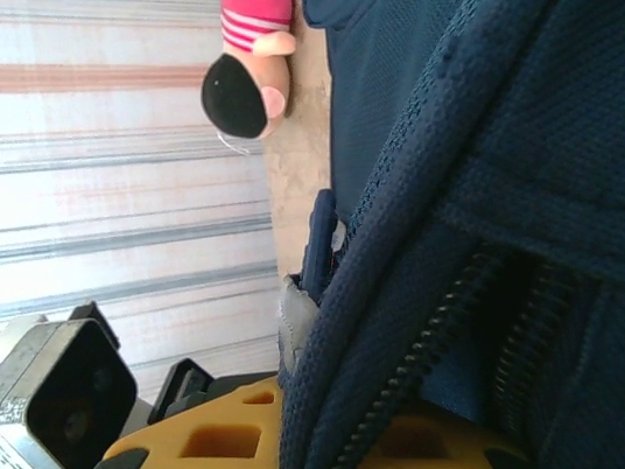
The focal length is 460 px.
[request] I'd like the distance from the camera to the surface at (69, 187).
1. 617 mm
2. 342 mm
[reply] 1
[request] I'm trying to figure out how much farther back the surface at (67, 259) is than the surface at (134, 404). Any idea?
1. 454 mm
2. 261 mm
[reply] 1
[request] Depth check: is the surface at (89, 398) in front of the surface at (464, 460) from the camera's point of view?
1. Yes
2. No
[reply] 2
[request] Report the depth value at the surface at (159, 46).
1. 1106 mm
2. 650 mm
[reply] 2
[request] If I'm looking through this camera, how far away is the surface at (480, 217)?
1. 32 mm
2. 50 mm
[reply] 2
